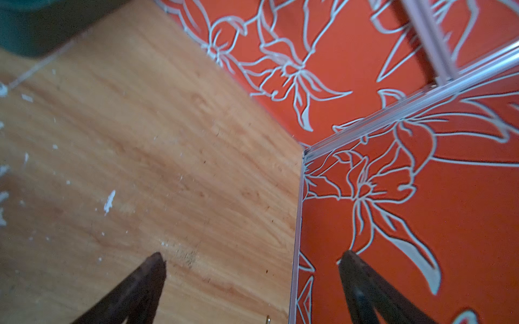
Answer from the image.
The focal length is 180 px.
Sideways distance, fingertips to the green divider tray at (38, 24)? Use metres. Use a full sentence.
The lateral shift required before the jaws line up with the green divider tray at (38, 24) is 0.254 metres to the left.
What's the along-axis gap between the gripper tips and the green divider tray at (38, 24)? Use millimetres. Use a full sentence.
Along the gripper's pointing direction, the green divider tray at (38, 24) lies ahead of the fingertips by 202 millimetres.
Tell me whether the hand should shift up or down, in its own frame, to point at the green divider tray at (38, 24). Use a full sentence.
In the gripper's frame, pointing straight at the green divider tray at (38, 24) requires the gripper to move up.
